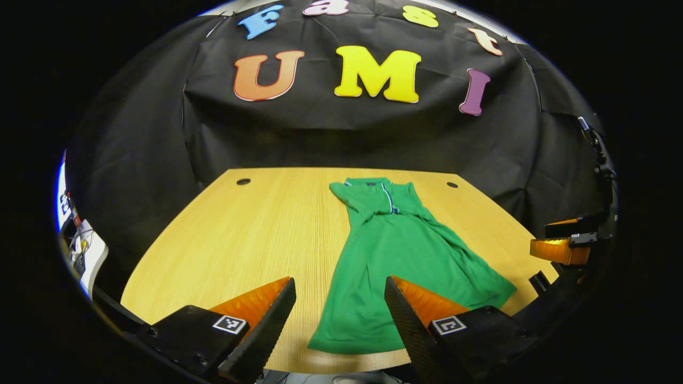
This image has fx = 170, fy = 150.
camera-to-pixel (382, 197) distance (inches):
18.7
measured distance pixel (268, 203) to pixel (261, 115) (inches):
16.7
pixel (199, 189) distance from viewpoint (inches):
27.0
sensor-to-pixel (261, 115) distance (inches):
22.0
camera range gap pixel (268, 203) over pixel (453, 231) (inches):
3.8
estimated depth of pixel (267, 265) (inches):
10.2
Euclidean pixel (382, 197)–pixel (199, 189) (inches):
35.5
real distance pixel (310, 71) to pixel (267, 265) (inches):
27.9
